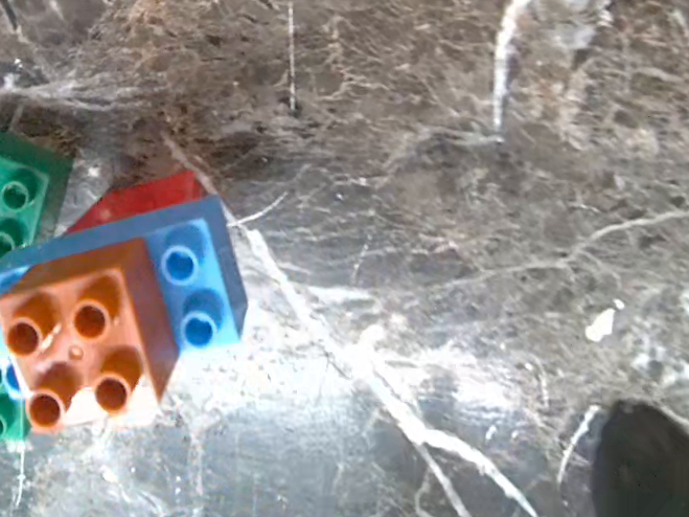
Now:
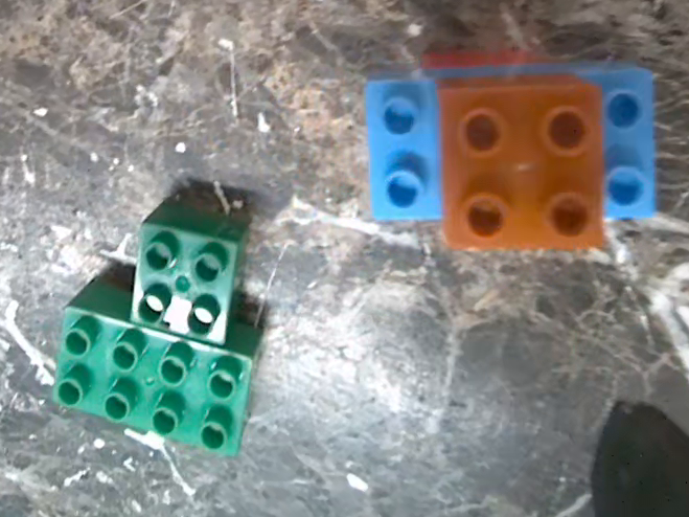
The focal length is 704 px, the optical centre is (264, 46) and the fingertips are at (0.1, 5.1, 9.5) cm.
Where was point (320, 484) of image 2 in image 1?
out of view
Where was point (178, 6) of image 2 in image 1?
out of view
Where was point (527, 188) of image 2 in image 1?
[75, 376]
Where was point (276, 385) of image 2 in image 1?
out of view
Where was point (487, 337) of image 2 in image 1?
[224, 432]
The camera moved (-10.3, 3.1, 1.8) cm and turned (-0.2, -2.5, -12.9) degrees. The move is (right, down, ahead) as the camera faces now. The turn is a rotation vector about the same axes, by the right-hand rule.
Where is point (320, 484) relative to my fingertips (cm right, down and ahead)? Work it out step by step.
Same point in image 1: out of view, so can't triangulate
Depth ≈ 24.0 cm
Right of the camera ≈ 1.9 cm
Down from the camera ≈ 13.9 cm
Offset = (right, down, depth) - fingertips = (1.9, 13.9, 24.0) - (0.1, 5.1, 9.5) = (1.8, 8.8, 14.5) cm
Would the fingertips close on that exact spot? no
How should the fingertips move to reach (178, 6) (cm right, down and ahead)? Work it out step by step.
Same point in image 1: out of view, so can't triangulate
Depth ≈ 23.5 cm
Right of the camera = (x - centre x) · depth / focal length = (178 - 264) · 23.5 / 704 = -2.9 cm
Down from the camera = (y - centre y) · depth / focal length = (6 - 46) · 23.5 / 704 = -1.3 cm
Offset = (right, down, depth) - fingertips = (-2.9, -1.3, 23.5) - (0.1, 5.1, 9.5) = (-3.0, -6.4, 14.0) cm
Would the fingertips close on that exact spot? no
